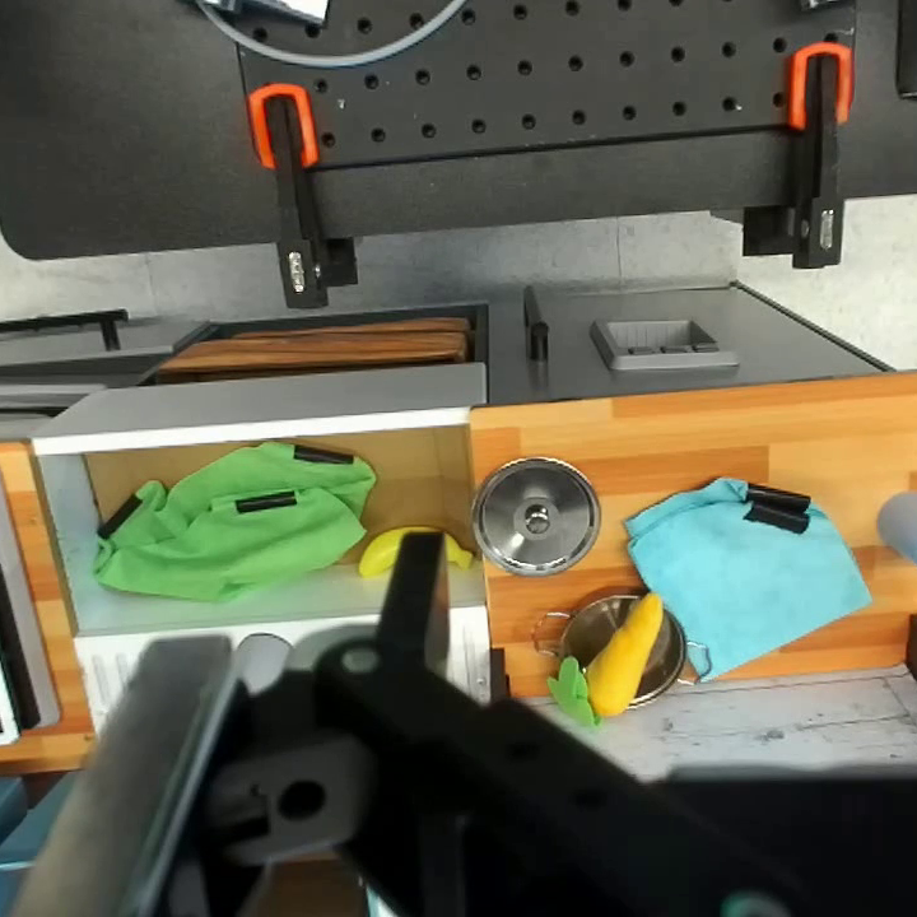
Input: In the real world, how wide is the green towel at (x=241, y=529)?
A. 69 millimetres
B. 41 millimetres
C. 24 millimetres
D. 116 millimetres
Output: D
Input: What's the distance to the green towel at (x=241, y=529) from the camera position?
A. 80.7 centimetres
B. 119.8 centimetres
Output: A
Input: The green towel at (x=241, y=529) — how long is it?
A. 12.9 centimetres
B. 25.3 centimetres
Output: B
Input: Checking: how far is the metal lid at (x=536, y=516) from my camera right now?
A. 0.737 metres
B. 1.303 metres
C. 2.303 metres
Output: A
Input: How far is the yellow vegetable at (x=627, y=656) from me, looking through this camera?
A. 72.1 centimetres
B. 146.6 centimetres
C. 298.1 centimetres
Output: A
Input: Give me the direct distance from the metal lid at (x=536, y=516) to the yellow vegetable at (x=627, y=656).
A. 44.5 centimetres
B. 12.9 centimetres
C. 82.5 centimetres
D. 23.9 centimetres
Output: B
